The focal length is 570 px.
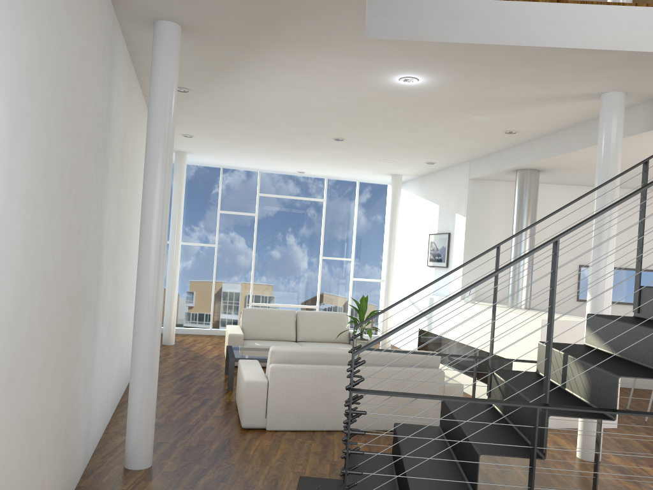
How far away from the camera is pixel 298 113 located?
4.79 m

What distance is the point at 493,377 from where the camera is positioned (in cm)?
295

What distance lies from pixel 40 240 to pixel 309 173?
638 cm

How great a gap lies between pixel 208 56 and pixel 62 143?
1.73m

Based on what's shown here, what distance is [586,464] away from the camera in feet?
11.8

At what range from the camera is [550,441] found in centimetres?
405

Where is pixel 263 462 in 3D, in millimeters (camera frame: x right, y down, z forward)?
(-361, 1167, 3249)

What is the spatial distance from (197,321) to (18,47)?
22.5 ft

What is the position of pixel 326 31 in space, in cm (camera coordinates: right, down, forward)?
(0, -122, 302)

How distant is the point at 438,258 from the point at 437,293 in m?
0.43

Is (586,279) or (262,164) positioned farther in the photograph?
(262,164)

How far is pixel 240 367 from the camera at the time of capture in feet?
13.9

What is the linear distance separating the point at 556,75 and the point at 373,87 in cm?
118

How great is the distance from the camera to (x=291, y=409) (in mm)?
3867

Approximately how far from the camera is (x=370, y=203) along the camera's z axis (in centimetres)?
868

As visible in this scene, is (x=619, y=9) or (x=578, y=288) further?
(x=578, y=288)

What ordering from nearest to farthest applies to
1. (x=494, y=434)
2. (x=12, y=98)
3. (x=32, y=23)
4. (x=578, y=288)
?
(x=12, y=98) < (x=32, y=23) < (x=494, y=434) < (x=578, y=288)

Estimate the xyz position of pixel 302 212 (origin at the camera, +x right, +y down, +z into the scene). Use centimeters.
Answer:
(-36, -71, 844)

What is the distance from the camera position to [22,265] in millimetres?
1657

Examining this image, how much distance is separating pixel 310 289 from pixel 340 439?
4.78m

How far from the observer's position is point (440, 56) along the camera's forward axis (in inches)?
128

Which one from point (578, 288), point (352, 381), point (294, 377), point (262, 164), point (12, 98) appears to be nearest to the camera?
point (12, 98)

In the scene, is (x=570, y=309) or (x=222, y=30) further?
(x=570, y=309)
